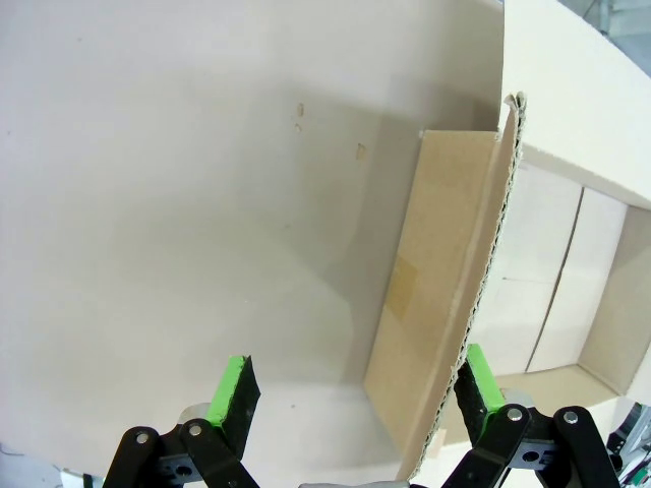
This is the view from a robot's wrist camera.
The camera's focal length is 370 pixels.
Q: Calculate the distance from the surface at (x=196, y=99) to the surface at (x=329, y=388).
A: 28.9 cm
Q: Report the depth value at the surface at (x=329, y=388).
A: 35.1 cm
Q: Which of the surface at (x=557, y=273) and the surface at (x=48, y=197) is the camera farther from?
A: The surface at (x=557, y=273)
Q: From the camera's viewpoint, is the surface at (x=604, y=250) closer in than the surface at (x=196, y=99)? (yes/no)
A: No
Q: The surface at (x=119, y=142) — depth?
A: 24.6 cm
